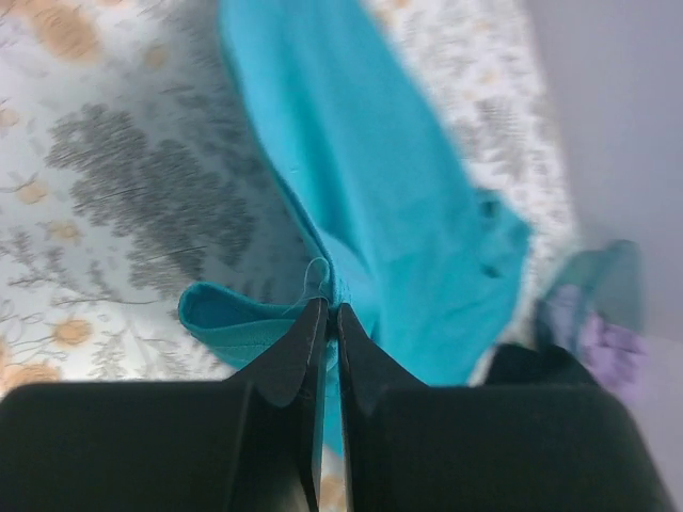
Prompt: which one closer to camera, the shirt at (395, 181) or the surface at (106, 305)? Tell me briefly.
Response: It's the surface at (106, 305).

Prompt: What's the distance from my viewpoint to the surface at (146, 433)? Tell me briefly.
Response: Close to 3.0 centimetres.

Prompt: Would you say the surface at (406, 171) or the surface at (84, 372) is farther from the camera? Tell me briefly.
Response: The surface at (406, 171) is the more distant one.

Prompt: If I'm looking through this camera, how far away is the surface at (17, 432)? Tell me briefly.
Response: The surface at (17, 432) sits about 3.0 centimetres away.

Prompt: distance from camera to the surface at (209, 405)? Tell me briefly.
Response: About 3.2 centimetres from the camera.

